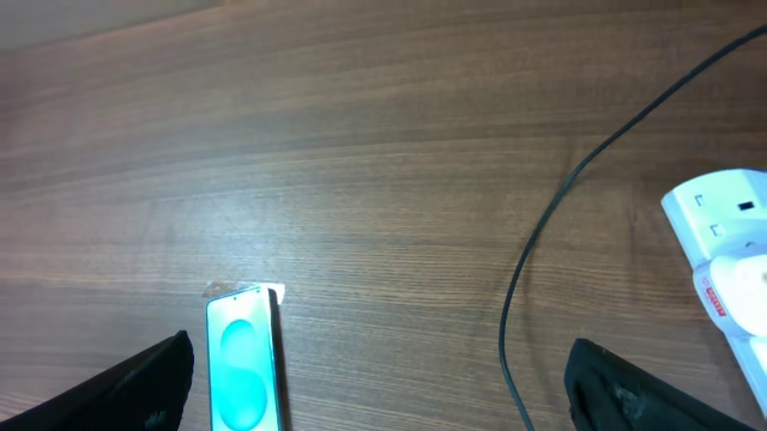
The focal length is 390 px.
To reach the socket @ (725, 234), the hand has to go right.
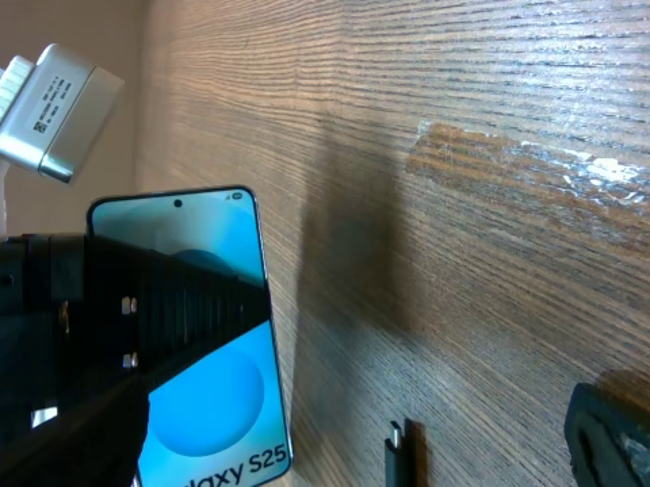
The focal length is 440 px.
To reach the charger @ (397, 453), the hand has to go right.
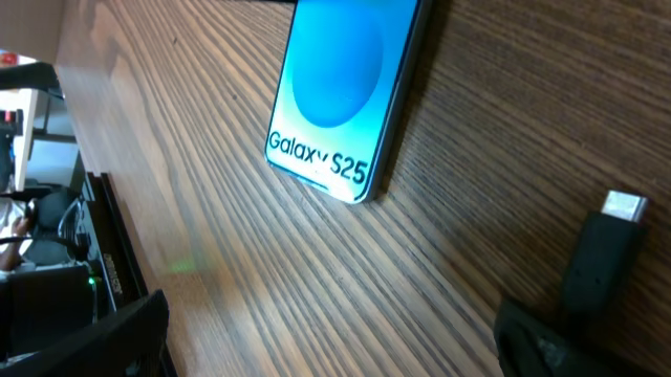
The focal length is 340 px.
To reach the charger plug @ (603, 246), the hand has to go right.
